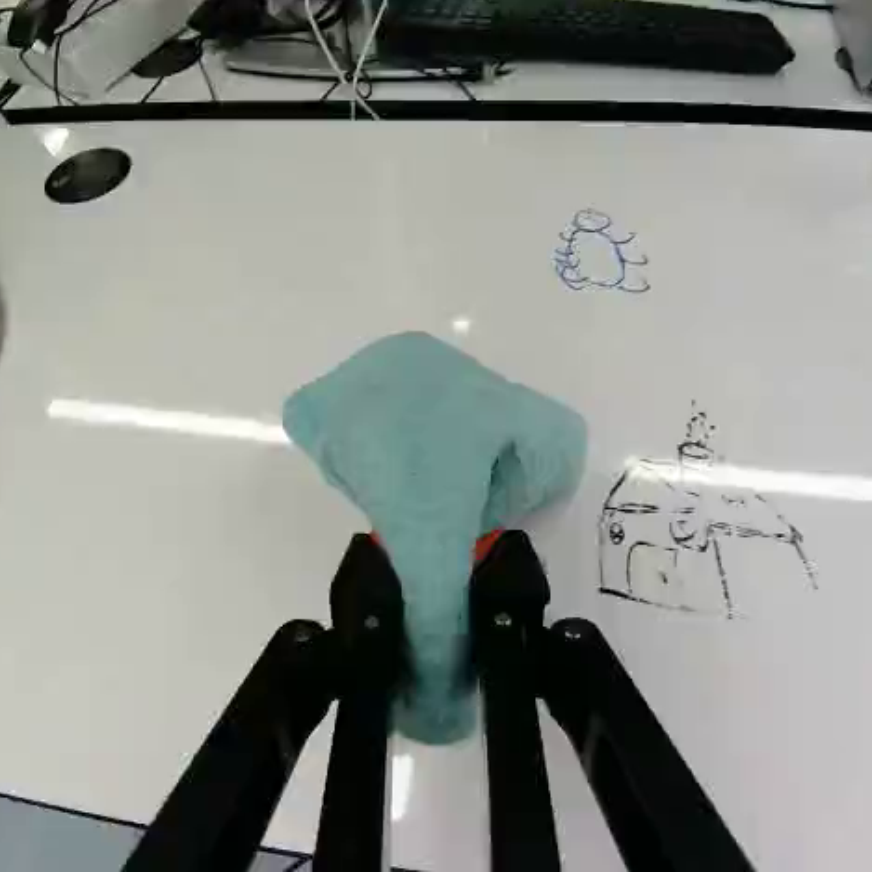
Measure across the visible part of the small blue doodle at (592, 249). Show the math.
Real span ≈ 7.1 cm
Endpoints: (555, 248), (640, 252)
Span in pixels = sqrt((640 - 555)^2 + (252 - 248)^2) = 85 px
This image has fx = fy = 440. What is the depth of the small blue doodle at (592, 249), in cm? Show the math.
Distance = focal length * real span / span in pixels = 440 * 7.1 / 85 = 36.8 cm
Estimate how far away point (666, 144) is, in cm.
42.9
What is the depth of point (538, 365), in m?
0.33
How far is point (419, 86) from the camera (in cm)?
47.8
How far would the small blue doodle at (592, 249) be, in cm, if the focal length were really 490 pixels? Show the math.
Distance = focal length * real span / span in pixels = 490 * 7.1 / 85 = 40.9 cm
